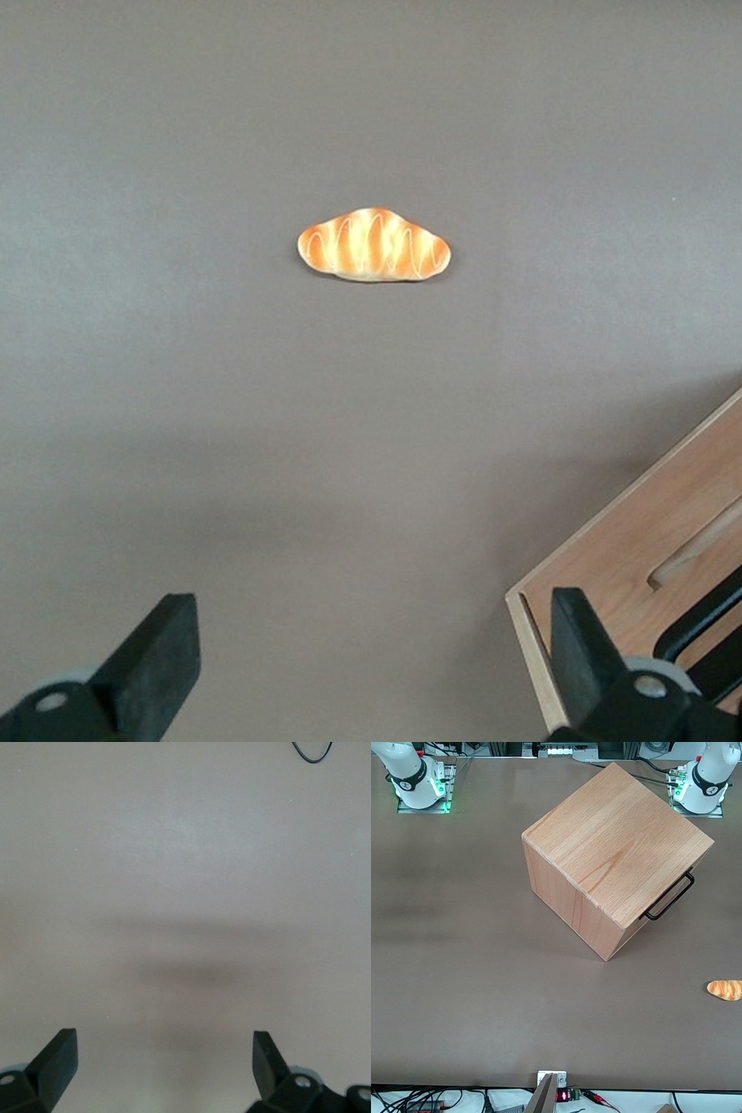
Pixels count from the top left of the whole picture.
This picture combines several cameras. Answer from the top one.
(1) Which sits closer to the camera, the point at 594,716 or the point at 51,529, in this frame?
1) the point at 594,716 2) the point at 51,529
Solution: 1) the point at 594,716
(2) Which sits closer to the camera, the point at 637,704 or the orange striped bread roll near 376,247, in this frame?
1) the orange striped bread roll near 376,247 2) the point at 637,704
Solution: 2) the point at 637,704
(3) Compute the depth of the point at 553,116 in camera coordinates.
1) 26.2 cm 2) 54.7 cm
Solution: 2) 54.7 cm
